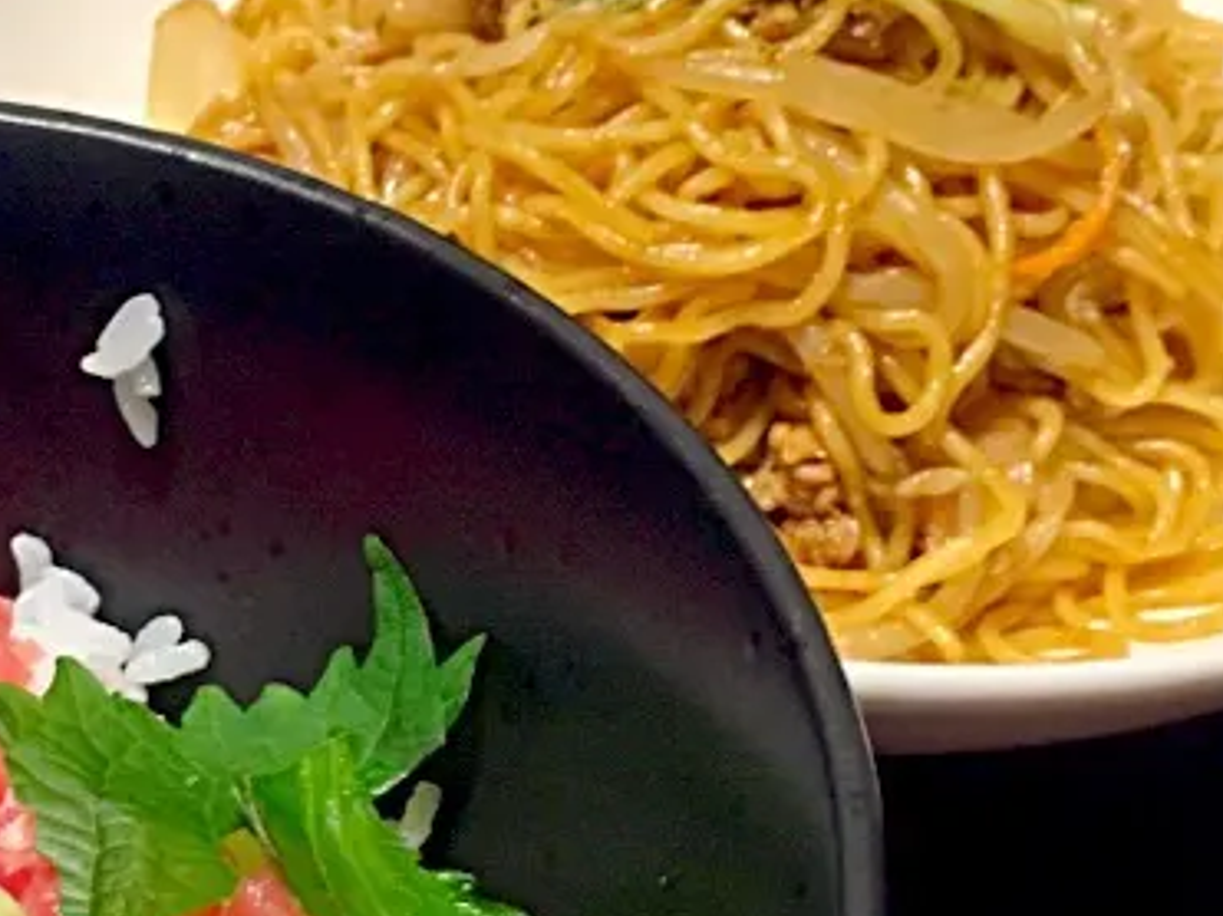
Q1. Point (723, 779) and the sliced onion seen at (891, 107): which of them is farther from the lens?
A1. I think the sliced onion seen at (891, 107).

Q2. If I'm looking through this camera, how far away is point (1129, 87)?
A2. The camera is 51.4 centimeters from point (1129, 87).

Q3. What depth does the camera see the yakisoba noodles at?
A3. Looks like 50.3 centimeters.

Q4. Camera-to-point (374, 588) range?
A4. Somewhere near 40.5 centimeters.

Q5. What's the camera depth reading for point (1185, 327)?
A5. The camera is 51.4 centimeters from point (1185, 327).

